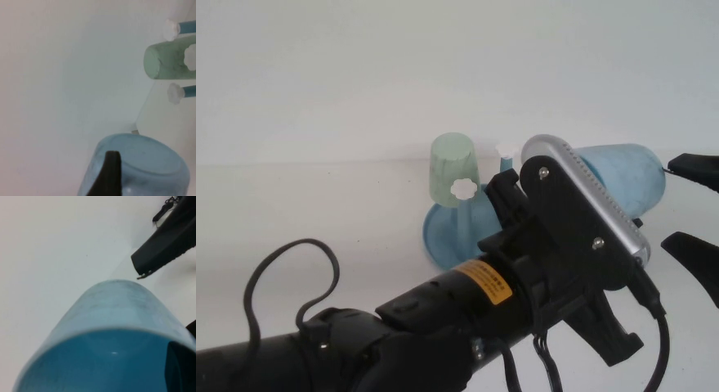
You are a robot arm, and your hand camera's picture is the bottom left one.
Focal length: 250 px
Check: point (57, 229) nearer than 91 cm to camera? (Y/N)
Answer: Y.
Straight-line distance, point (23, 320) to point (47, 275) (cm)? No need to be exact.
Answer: 11 cm
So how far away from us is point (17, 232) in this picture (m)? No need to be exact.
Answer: I'd say 0.50 m.
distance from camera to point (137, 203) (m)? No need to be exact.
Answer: Close to 0.80 m.
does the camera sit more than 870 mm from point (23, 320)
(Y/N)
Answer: N.
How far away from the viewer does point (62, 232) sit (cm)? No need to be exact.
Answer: 59 cm, roughly.
